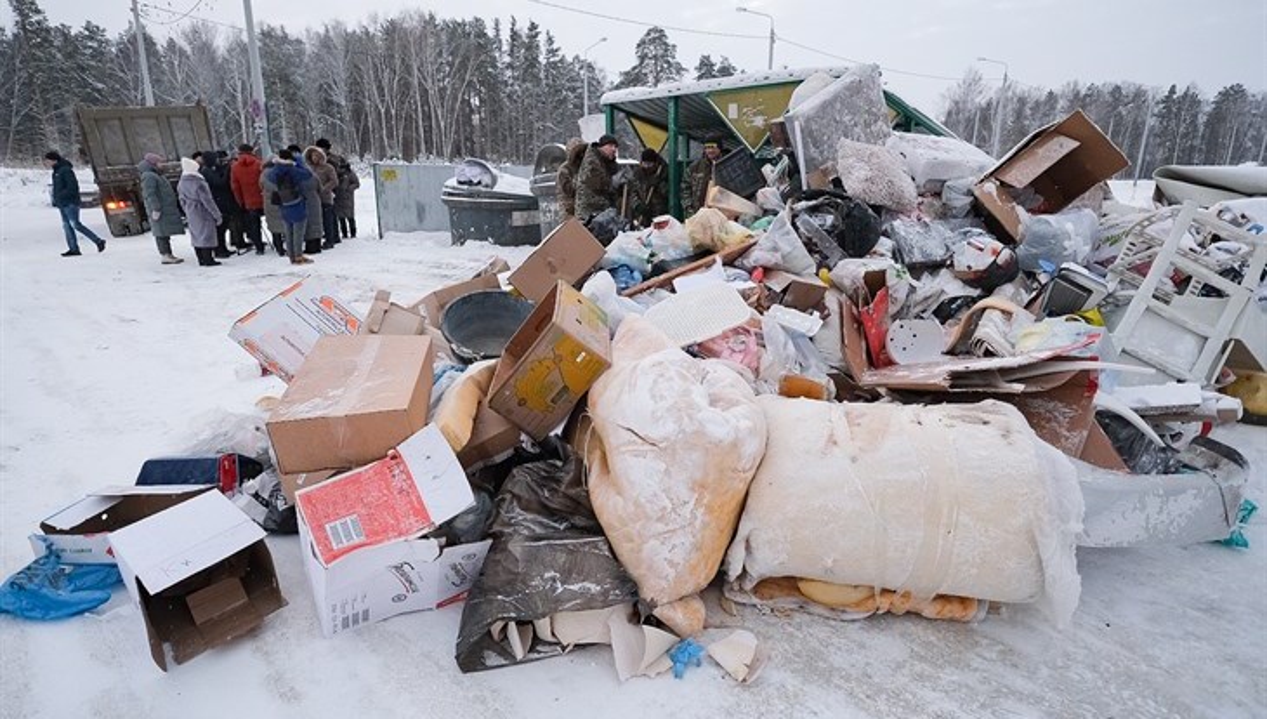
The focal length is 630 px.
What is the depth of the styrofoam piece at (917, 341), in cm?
330.3
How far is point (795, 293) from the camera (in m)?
3.574
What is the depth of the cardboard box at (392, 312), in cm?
320.4
